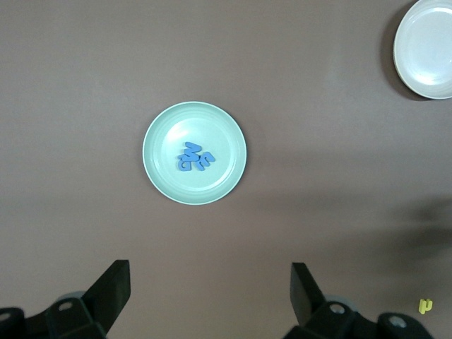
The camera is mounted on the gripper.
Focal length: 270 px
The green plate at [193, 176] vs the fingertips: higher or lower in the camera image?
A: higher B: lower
A
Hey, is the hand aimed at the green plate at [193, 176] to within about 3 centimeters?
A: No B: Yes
A
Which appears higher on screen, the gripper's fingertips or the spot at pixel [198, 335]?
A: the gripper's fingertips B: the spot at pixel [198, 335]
A
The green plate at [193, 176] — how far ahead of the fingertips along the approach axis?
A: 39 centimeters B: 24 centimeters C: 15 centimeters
A
